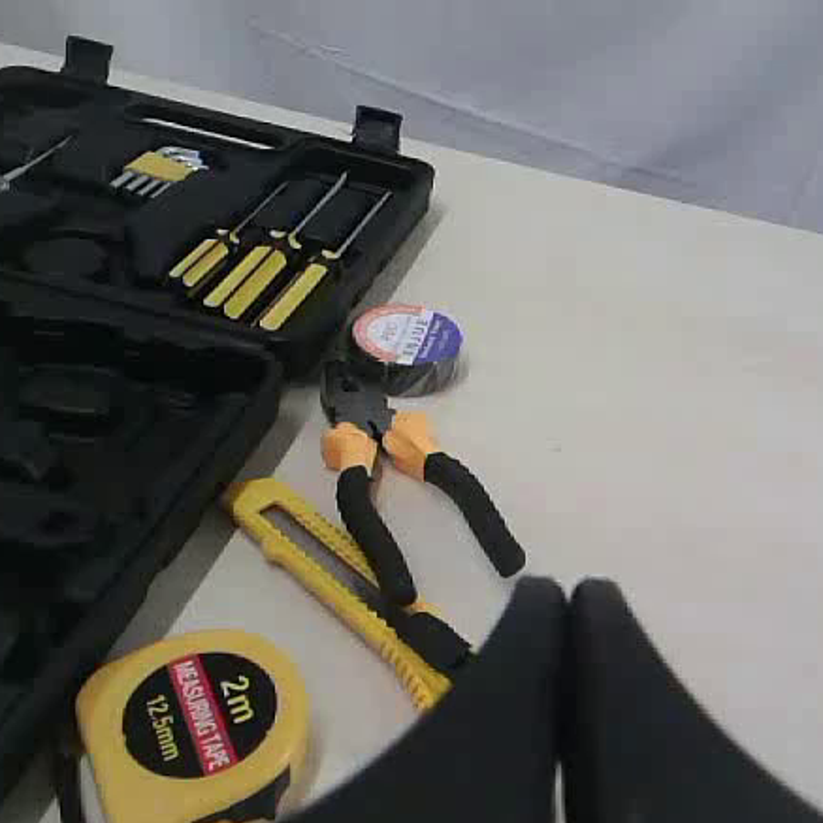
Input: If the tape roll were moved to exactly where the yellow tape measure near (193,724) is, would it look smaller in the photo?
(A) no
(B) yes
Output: A
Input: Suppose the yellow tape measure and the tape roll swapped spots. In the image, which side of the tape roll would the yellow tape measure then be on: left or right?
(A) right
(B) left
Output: A
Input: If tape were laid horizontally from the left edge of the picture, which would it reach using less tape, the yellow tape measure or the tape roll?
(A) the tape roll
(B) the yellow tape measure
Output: B
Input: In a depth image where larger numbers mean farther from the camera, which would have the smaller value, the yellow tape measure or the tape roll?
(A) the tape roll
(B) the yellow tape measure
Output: B
